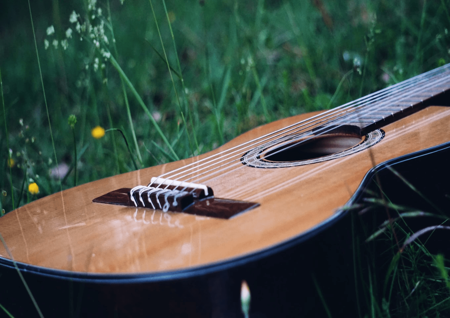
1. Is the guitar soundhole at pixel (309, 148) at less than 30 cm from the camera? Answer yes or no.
no
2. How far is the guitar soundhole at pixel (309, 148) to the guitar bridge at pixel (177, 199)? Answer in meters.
0.231 m
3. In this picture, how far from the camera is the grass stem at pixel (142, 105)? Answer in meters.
0.748 m
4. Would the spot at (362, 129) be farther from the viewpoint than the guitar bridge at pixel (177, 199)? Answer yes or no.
yes
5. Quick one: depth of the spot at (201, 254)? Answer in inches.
18.1 in
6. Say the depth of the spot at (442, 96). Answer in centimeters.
69.8 cm
